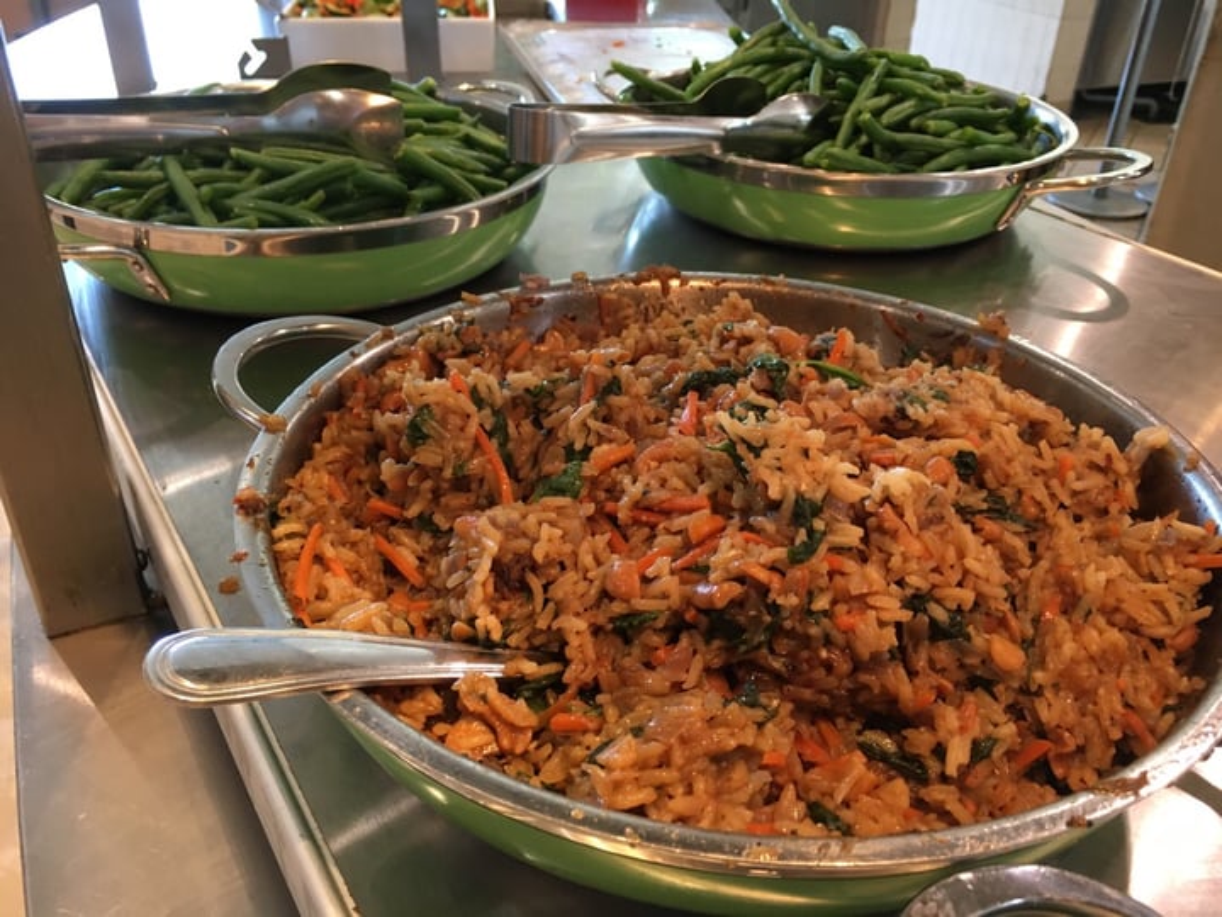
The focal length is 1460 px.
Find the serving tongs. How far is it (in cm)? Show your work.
Pixel: (226, 118)
Edge pixels: (26, 131), (399, 104)
Span in pixels = sqrt((399 - 26)^2 + (131 - 104)^2) = 374 px
Physical span ≈ 25.0 cm
Distance = focal length * physical span / span in pixels = 1460 * 25.0 / 374 = 97.6 cm
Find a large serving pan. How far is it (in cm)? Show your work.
Pixel: (883, 197)
Edge pixels: (659, 192), (1148, 167)
Span in pixels = sqrt((1148 - 659)^2 + (192 - 167)^2) = 490 px
Physical span ≈ 33.5 cm
Distance = focal length * physical span / span in pixels = 1460 * 33.5 / 490 = 99.8 cm
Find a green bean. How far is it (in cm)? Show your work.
Pixel: (299, 182)
Edge pixels: (229, 201), (357, 163)
Span in pixels = sqrt((357 - 229)^2 + (201 - 163)^2) = 134 px
Physical span ≈ 8.5 cm
Distance = focal length * physical span / span in pixels = 1460 * 8.5 / 134 = 92.6 cm
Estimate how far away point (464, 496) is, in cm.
69.9
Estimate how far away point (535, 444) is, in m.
0.72
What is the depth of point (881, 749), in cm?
61.5
